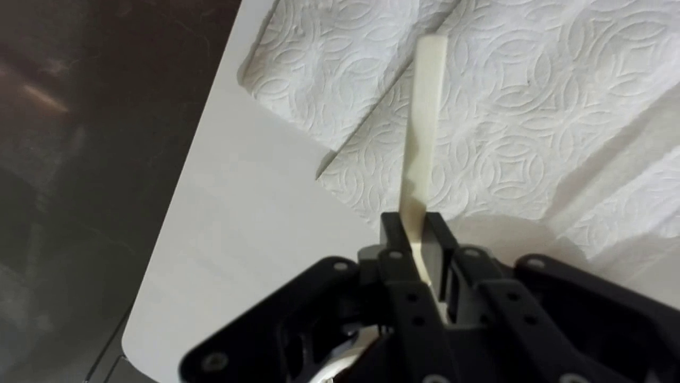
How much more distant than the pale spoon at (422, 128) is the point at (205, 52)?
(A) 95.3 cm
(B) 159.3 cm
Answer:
(A) 95.3 cm
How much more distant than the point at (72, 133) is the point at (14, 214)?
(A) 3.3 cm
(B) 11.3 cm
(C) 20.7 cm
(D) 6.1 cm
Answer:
(C) 20.7 cm
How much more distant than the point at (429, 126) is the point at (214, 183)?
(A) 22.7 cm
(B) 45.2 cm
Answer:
(A) 22.7 cm
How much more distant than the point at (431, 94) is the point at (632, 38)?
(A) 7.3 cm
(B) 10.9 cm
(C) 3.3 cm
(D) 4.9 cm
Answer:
(B) 10.9 cm
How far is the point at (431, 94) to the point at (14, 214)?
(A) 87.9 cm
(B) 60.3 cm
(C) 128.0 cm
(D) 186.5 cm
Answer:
(D) 186.5 cm
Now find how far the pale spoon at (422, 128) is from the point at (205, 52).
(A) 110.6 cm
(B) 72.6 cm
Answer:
(A) 110.6 cm
